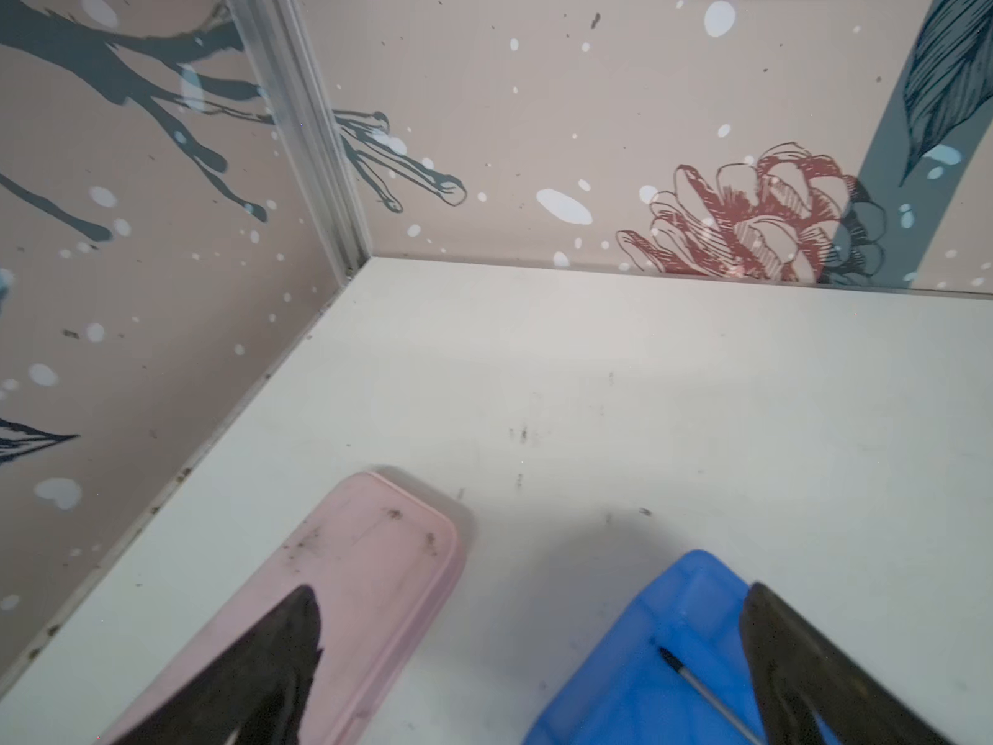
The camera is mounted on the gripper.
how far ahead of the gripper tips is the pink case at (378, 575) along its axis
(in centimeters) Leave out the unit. 8.5
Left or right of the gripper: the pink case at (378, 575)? left
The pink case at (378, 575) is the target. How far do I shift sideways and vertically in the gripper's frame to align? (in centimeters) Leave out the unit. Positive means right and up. [-7.7, -10.1]
